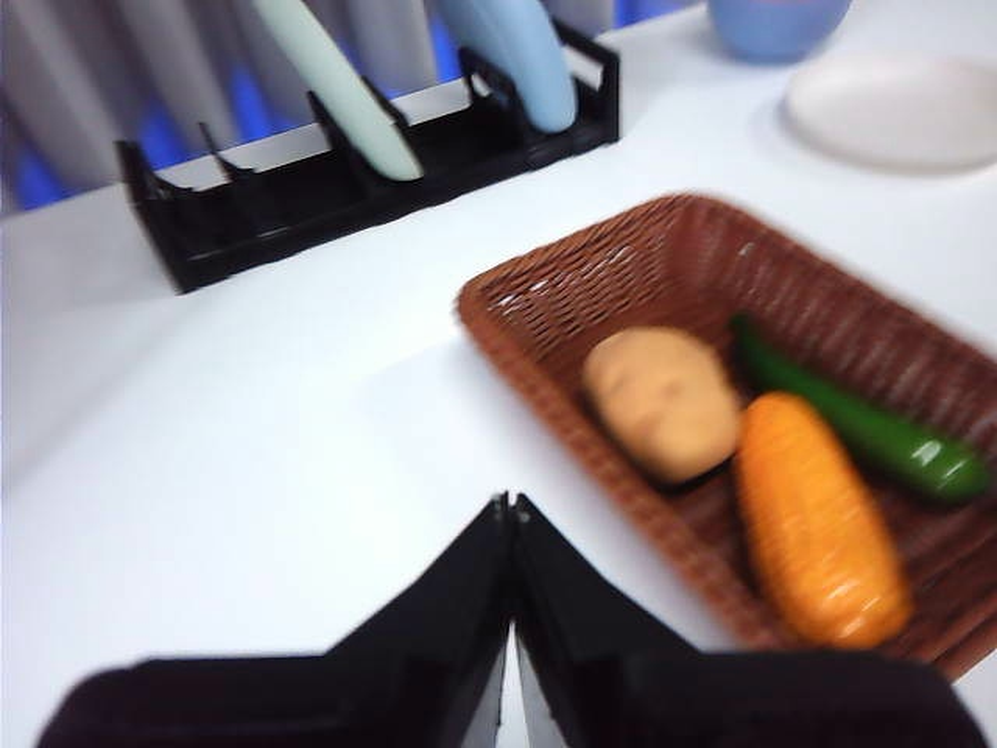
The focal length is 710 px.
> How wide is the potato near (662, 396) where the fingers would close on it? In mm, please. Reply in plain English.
In reality, the potato near (662, 396) is 65 millimetres wide.
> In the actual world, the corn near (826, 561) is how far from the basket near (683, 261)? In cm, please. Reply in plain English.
The 3D distance between the corn near (826, 561) and the basket near (683, 261) comes to 23.7 centimetres.
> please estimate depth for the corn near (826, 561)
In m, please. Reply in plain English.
From where the picture was taken, the corn near (826, 561) is about 0.276 metres away.
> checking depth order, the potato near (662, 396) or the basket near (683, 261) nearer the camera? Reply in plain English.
Comparing how far the potato near (662, 396) and the basket near (683, 261) are from the camera, the nearer is the potato.
